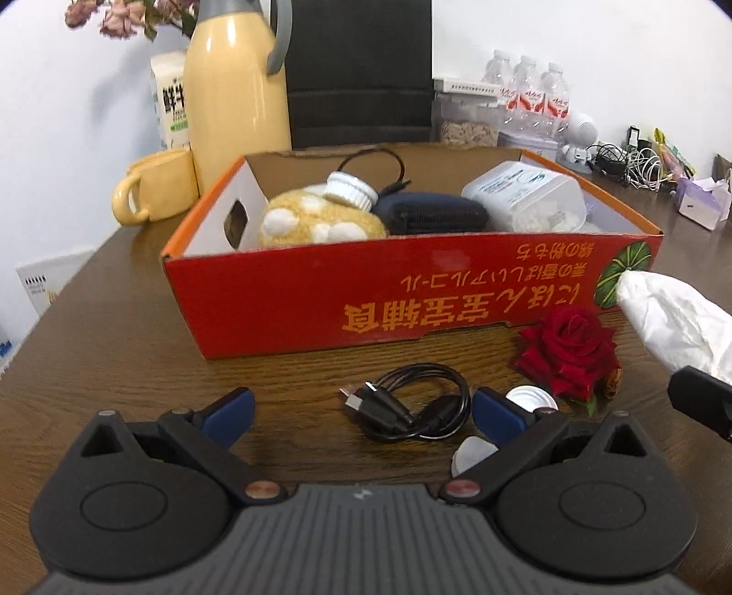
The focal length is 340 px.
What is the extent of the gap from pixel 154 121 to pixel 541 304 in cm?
74.3

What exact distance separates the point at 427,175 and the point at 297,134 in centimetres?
25.7

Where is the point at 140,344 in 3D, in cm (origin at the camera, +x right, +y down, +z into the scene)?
(-15.7, 2.7, 20.2)

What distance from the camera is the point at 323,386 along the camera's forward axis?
177 mm

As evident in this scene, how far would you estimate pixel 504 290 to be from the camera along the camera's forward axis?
18.3cm

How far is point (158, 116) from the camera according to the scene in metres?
0.396

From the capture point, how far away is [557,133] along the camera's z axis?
0.556m

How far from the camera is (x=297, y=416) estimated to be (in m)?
0.163

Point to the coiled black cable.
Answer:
(411, 408)

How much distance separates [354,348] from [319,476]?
81 mm

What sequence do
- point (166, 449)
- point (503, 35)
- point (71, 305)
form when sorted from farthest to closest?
point (503, 35) → point (71, 305) → point (166, 449)

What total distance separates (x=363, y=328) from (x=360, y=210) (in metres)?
0.087

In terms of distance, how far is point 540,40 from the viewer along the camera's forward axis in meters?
0.473

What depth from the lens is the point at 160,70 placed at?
1.137ft

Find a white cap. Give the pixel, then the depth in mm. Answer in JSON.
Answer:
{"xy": [532, 398], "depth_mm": 153}

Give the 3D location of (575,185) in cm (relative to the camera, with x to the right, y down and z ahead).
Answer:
(14.3, -8.1, 18.9)

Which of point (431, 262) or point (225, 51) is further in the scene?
point (225, 51)

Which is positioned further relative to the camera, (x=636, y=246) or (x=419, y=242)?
(x=636, y=246)

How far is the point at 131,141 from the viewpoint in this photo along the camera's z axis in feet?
1.794
